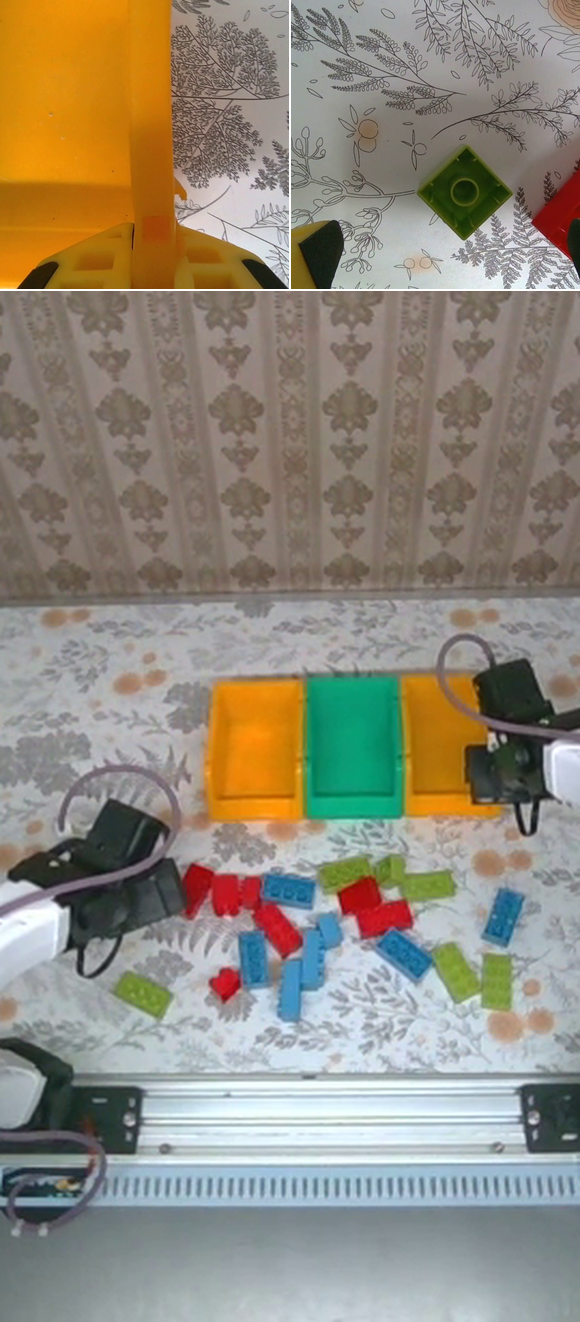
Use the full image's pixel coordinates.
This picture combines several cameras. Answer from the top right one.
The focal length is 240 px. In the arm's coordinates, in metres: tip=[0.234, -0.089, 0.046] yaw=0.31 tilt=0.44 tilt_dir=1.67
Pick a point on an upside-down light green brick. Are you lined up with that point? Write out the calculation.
Upside-down light green brick: pixel (464, 191)
Spot straight below the gripper: (451, 218)
Offset right in the picture ≈ 0.008 m
Offset up in the picture ≈ 0.010 m
Picture right, in the arm's axes = (cos(yaw), sin(yaw)) = (cos(0.31), sin(0.31)) = (0.952, 0.305)
Picture up, in the arm's axes = (-sin(yaw), cos(yaw)) = (-0.305, 0.952)
Move = offset right * picture right + offset up * picture up = 0.008 * (0.952, 0.305) + 0.010 * (-0.305, 0.952) = (0.005, 0.012) m
Goal = tip + move = (0.234, -0.089) + (0.005, 0.012) = (0.239, -0.077) m
Distance to move = sqrt(0.005^2 + 0.012^2) = 0.013 m
Lined up (within 0.02 m)? 0.013 < 0.02, so yes
